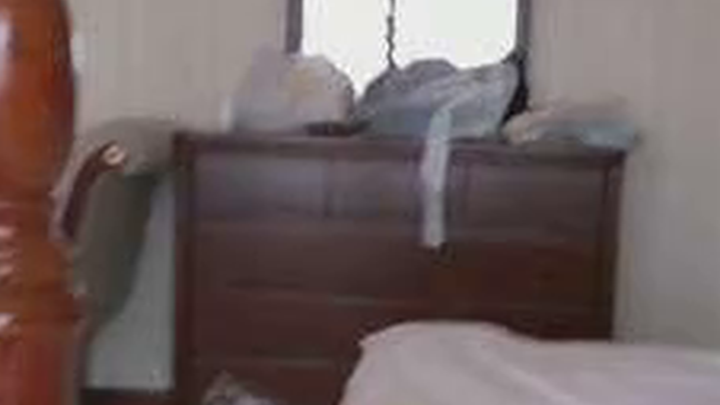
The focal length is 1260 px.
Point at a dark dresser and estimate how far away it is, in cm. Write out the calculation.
Location: (297, 231)
Edges: (176, 280), (613, 280)
Apparent size = 613 − 176 = 437 px
Actual size ≈ 113.8 cm
Depth = focal length × actual size ÷ apparent size = 1260 × 113.8 ÷ 437 = 328.1 cm
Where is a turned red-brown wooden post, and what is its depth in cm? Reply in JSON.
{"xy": [7, 320], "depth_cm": 69.0}
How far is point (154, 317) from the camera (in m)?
3.77
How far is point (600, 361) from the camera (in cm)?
170.4
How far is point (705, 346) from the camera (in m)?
3.79
